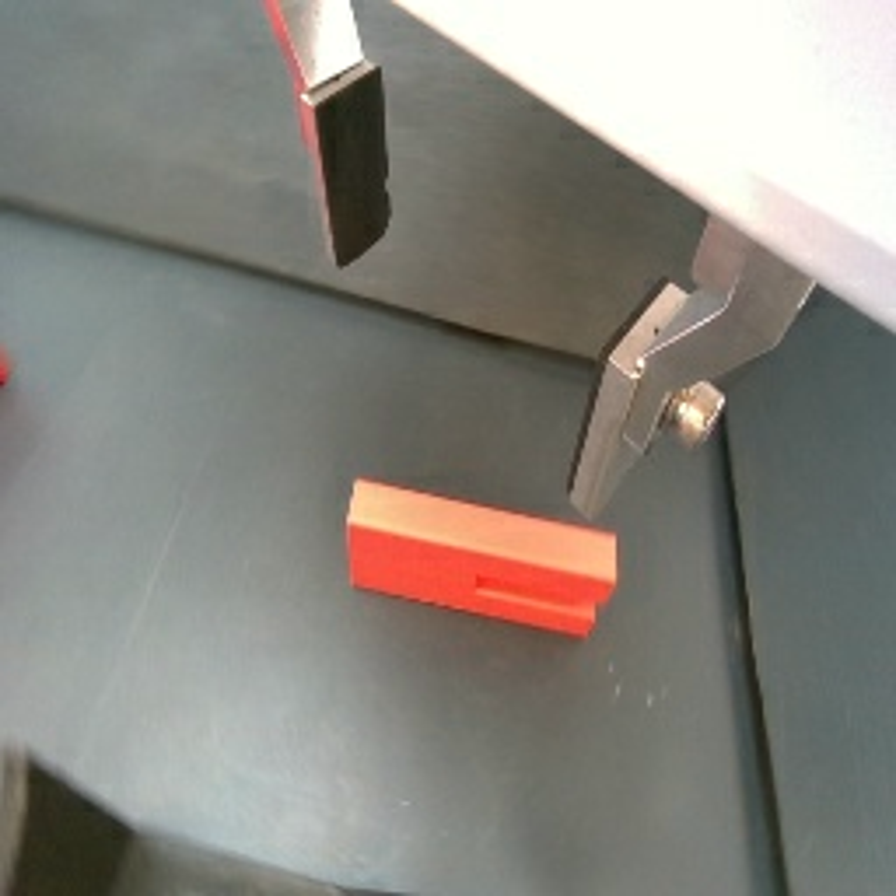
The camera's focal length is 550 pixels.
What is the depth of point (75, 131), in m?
0.303
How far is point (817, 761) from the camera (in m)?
0.194
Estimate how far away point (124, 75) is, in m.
0.296
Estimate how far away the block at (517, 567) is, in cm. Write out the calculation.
Real size ≈ 9.9 cm
Edges: (348, 531), (612, 588)
Apparent size = √((612 - 348)² + (588 - 531)²) = 270 px
Distance from the camera = focal length × real size / apparent size = 550 × 9.9 / 270 = 20.2 cm
